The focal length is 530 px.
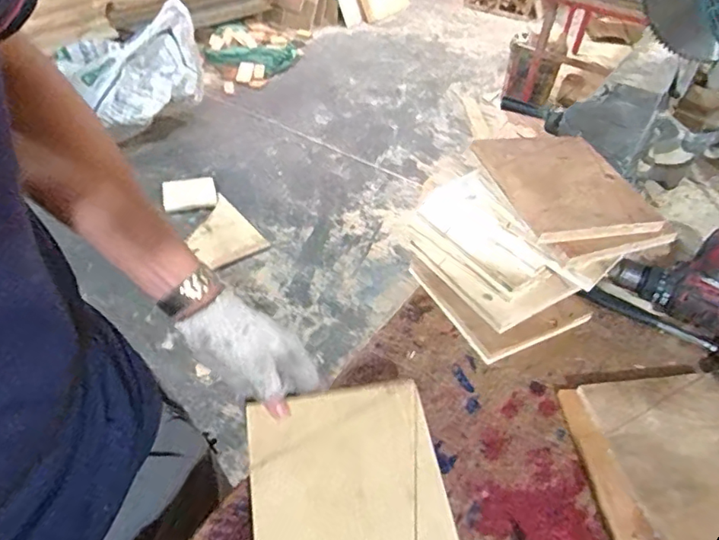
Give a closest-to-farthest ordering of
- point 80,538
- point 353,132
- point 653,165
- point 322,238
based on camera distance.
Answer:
1. point 80,538
2. point 653,165
3. point 322,238
4. point 353,132

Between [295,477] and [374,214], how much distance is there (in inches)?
60.82

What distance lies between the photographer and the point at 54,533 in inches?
15.47

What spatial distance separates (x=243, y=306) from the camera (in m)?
0.484

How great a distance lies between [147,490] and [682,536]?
48.5 cm

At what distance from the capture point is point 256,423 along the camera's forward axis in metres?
0.490

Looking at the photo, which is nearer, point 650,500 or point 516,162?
point 650,500

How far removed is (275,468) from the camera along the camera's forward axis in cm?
47.3

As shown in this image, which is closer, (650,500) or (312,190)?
(650,500)

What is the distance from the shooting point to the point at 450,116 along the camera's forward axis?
2441 mm

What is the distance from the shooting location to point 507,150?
2.116 feet

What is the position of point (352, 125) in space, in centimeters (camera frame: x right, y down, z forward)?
(-3.0, -65.1, 237.0)

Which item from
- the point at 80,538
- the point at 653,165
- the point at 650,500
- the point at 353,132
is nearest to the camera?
the point at 80,538

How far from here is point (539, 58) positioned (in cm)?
226.9

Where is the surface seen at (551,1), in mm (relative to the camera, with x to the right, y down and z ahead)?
(755, -1055, 2045)

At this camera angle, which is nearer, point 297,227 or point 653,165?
point 653,165

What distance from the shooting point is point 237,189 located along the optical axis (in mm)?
1991

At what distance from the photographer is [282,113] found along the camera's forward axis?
7.899 ft

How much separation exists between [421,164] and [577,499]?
180.7cm

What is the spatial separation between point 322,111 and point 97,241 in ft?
6.945

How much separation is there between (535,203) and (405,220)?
4.464 ft

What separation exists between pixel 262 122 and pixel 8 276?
2174 millimetres

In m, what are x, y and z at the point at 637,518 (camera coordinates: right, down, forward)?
(0.248, 0.221, 0.485)
